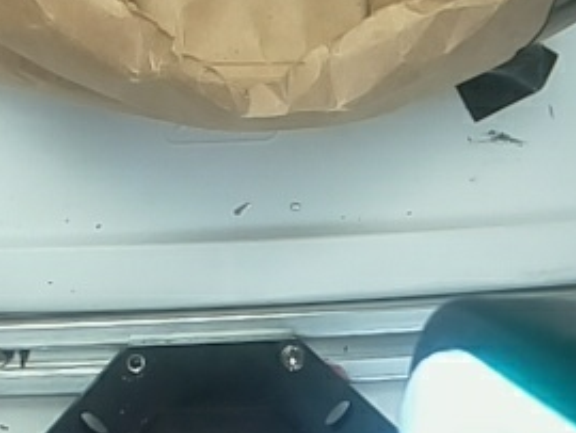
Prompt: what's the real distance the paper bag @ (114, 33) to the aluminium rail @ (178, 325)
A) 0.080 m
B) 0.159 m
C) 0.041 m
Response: B

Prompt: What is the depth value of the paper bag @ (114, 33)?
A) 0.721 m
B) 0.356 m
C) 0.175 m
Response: C

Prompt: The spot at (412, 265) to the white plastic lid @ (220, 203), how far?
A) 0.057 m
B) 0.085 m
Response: B

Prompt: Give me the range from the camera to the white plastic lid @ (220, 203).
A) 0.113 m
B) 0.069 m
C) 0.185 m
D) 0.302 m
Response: D

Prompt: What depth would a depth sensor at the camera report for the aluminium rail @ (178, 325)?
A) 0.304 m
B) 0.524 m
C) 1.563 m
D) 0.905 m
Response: A

